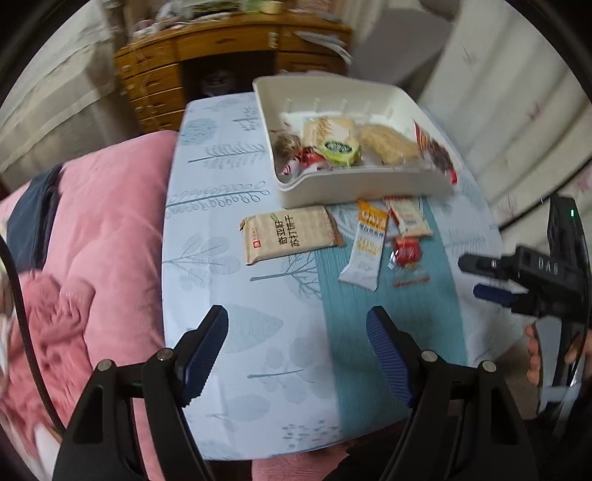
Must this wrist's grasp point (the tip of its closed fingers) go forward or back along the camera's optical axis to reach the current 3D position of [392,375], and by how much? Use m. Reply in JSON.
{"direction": "back", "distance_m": 0.052}

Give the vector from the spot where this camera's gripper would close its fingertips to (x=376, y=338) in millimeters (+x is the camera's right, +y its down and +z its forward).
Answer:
(41, 9, -28)

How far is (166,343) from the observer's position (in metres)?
0.241

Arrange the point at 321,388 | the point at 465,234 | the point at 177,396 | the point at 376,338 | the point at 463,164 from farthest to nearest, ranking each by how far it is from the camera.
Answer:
1. the point at 463,164
2. the point at 465,234
3. the point at 321,388
4. the point at 376,338
5. the point at 177,396

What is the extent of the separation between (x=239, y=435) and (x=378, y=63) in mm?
1070

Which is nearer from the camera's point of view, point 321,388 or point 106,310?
point 321,388

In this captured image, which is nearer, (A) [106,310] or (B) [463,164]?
(A) [106,310]

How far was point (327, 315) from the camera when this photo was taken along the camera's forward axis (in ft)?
0.899

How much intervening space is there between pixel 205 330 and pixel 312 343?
19.5 cm

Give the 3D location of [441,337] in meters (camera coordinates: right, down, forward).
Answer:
(0.221, 0.131, 0.275)

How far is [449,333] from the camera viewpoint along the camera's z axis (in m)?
0.278

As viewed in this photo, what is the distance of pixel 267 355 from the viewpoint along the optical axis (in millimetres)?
249

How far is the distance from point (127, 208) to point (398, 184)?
57.6 centimetres

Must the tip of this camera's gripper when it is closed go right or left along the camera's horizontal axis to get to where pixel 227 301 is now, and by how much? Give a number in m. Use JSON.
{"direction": "left", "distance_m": 0.083}

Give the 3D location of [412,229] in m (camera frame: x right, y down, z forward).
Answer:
(0.174, -0.032, 0.304)

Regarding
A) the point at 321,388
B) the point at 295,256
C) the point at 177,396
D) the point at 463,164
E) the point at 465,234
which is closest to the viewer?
the point at 177,396

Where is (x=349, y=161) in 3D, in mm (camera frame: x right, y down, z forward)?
(76, -126, 297)

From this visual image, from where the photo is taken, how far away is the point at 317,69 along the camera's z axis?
90.8 cm

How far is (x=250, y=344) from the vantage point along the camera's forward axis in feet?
0.827

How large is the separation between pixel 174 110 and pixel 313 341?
1.359m

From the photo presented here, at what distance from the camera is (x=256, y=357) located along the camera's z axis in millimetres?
247

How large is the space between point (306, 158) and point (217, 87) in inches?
53.36

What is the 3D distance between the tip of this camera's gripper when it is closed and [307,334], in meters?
0.149

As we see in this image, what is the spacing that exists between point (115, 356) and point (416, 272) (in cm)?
58.1

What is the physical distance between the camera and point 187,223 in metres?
0.300

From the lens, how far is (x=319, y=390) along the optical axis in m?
0.239

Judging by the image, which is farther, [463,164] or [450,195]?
[463,164]
